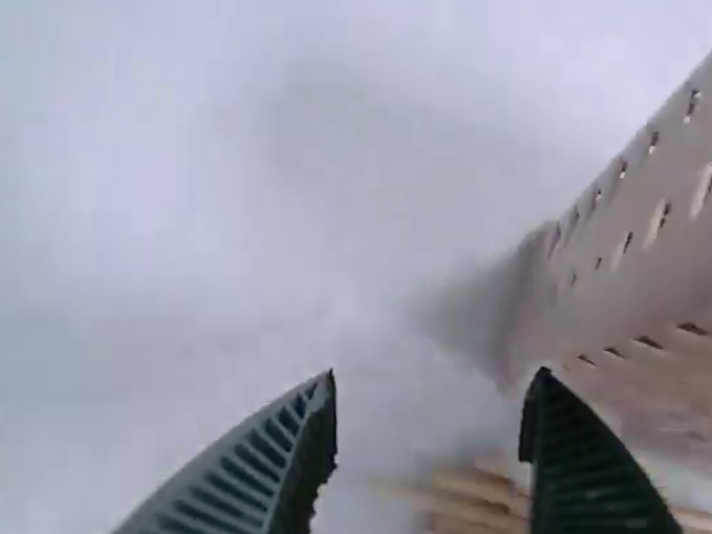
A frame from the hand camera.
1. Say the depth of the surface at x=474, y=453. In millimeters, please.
Looks like 209 mm.
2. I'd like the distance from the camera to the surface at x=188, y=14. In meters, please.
It's about 0.258 m away.
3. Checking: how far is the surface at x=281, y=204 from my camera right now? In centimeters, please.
23.5 cm from the camera.
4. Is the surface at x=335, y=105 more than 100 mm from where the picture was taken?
yes
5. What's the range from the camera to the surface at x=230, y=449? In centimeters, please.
Roughly 10.5 cm from the viewpoint.
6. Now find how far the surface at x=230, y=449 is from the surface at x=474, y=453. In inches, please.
My estimate is 4.9 in.
